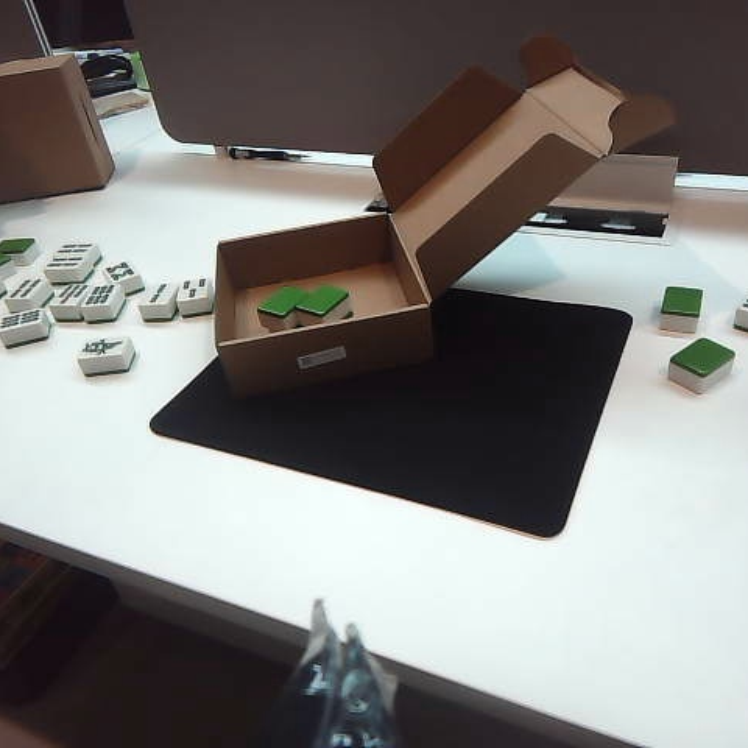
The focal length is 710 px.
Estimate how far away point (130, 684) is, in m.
1.244
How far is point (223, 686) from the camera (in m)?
1.227
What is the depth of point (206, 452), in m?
0.585
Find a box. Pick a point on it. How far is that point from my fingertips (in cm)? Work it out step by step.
Where the fingertips would meet: at (338, 647), depth ≈ 9.6 cm
Box: at (494, 148), depth ≈ 69.5 cm
Ahead = object depth - fingertip depth = 69.5 - 9.6 = 59.9 cm
Right of the fingertips ≈ 9.7 cm
Down from the fingertips ≈ -25.6 cm
Total distance = √(ahead² + right² + down²) = √(59.9² + 9.7² + (-25.6)²) = 65.9 cm
